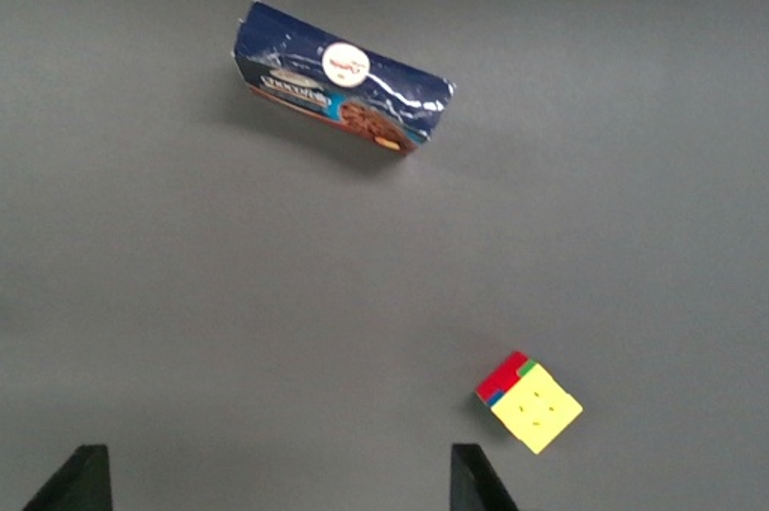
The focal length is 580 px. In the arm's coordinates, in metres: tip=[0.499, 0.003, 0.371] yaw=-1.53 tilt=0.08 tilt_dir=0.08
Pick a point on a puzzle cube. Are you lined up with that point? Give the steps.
Puzzle cube: at (522, 394)
Spot straight below the gripper: (304, 295)
Offset right in the picture ≈ 0.185 m
Offset up in the picture ≈ -0.083 m
Picture right, in the arm's axes = (cos(yaw), sin(yaw)) = (cos(-1.53), sin(-1.53)) = (0.041, -0.999)
Picture up, in the arm's axes = (-sin(yaw), cos(yaw)) = (0.999, 0.041)
Move = offset right × picture right + offset up × picture up = 0.185 × (0.041, -0.999) + (-0.083) × (0.999, 0.041) = (-0.075, -0.188) m
Goal = tip + move = (0.499, 0.003) + (-0.075, -0.188) = (0.424, -0.185) m
Length of the move = √((-0.075)² + (-0.188)²) = 0.202 m
Lined up (within 0.02 m)? 0.202 ≥ 0.02, so no
